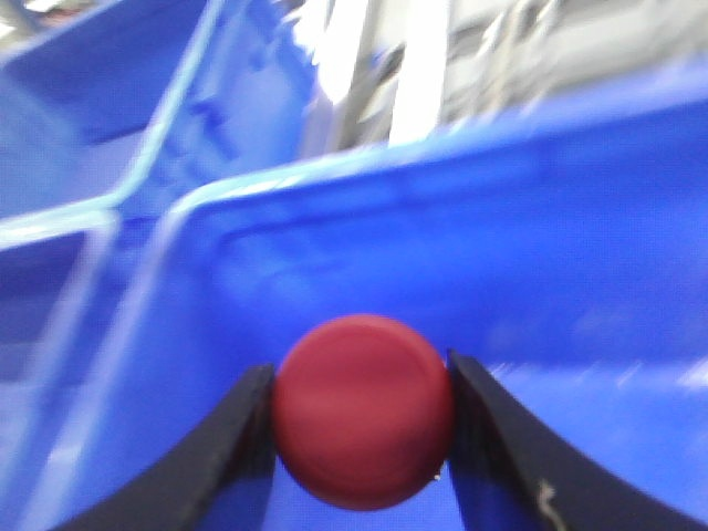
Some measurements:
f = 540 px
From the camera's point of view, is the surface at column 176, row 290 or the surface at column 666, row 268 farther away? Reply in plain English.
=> My answer is the surface at column 176, row 290.
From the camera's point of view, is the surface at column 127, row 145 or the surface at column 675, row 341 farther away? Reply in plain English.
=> My answer is the surface at column 127, row 145.
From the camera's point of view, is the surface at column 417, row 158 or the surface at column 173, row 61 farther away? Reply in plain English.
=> My answer is the surface at column 173, row 61.
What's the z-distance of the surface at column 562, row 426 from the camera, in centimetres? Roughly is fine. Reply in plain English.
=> The surface at column 562, row 426 sits about 32 centimeters away.
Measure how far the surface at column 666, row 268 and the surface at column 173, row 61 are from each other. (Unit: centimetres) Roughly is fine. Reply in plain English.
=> 58 centimeters
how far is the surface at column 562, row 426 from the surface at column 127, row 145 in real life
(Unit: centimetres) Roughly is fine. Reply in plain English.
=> They're about 67 centimeters apart.
